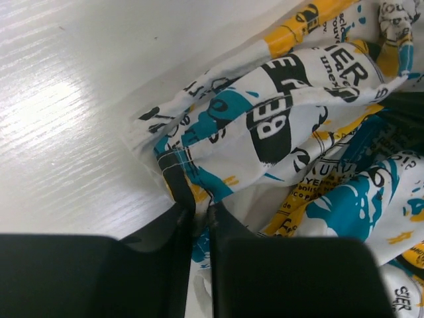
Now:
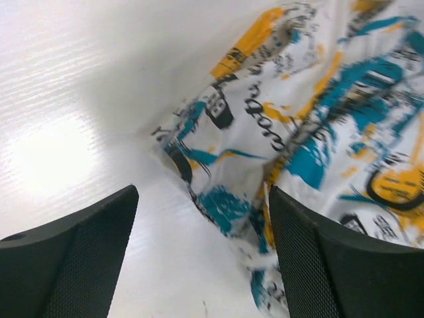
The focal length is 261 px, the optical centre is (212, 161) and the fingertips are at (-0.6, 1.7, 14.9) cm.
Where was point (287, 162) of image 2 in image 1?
[323, 204]
